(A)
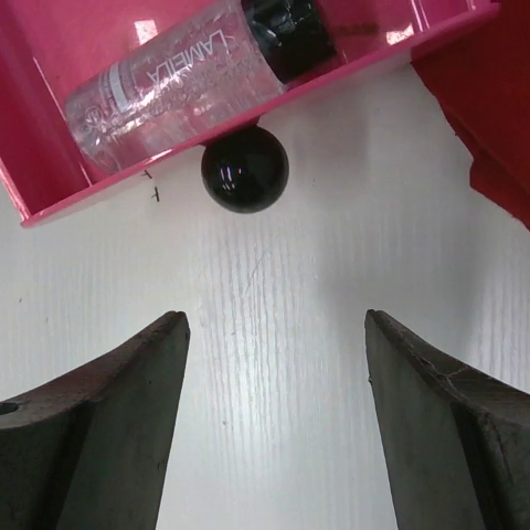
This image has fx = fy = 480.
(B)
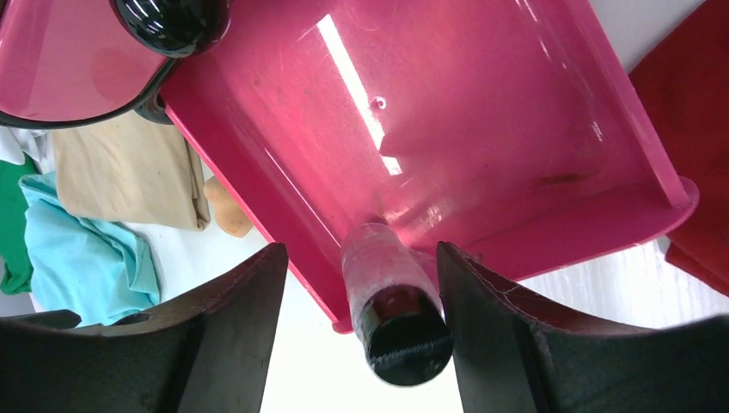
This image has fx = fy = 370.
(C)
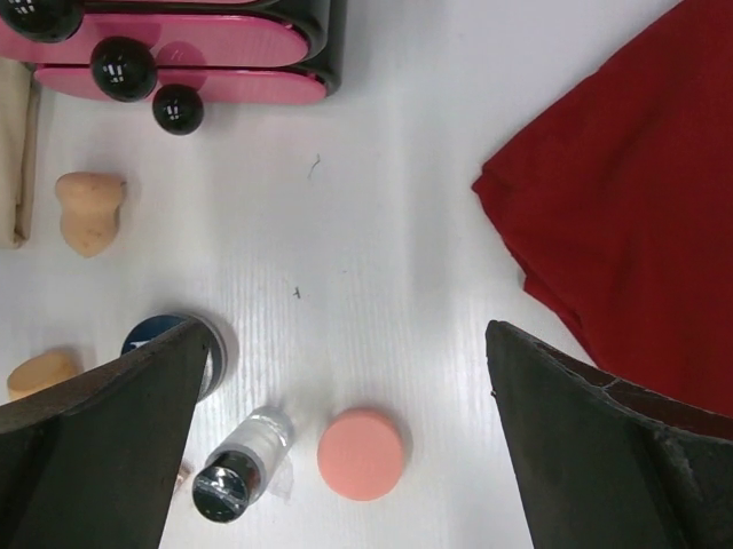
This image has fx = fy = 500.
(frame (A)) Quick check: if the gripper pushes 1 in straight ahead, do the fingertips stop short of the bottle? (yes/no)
yes
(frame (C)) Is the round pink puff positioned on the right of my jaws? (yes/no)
yes
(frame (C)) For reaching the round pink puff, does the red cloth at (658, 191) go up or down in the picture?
down
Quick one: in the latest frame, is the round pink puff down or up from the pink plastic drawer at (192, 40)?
down
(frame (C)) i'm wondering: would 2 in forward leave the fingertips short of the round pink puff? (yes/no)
no
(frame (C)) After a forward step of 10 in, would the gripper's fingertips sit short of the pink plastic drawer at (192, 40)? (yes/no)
no
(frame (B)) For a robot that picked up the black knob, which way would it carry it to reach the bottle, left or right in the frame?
right
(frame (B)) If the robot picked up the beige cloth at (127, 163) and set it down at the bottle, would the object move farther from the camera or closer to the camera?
closer
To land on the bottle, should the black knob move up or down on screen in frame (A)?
up
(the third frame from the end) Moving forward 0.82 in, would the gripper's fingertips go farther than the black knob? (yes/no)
no
